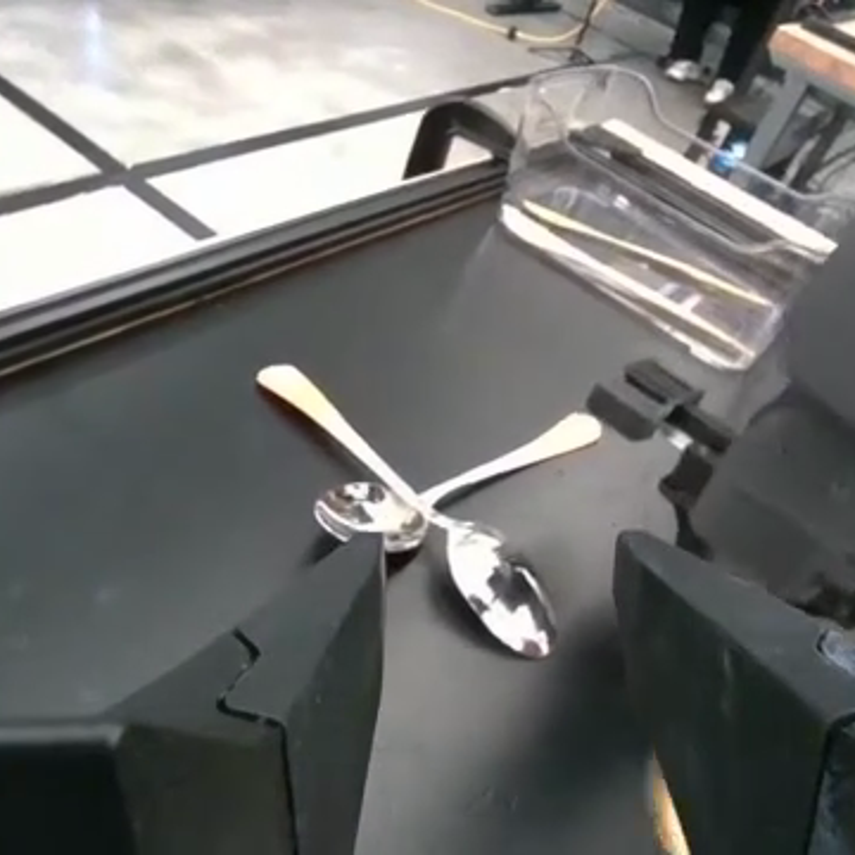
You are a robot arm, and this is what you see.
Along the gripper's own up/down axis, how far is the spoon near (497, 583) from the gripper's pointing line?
121mm down.
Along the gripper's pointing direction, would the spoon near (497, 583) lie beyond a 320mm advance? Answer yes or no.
No.
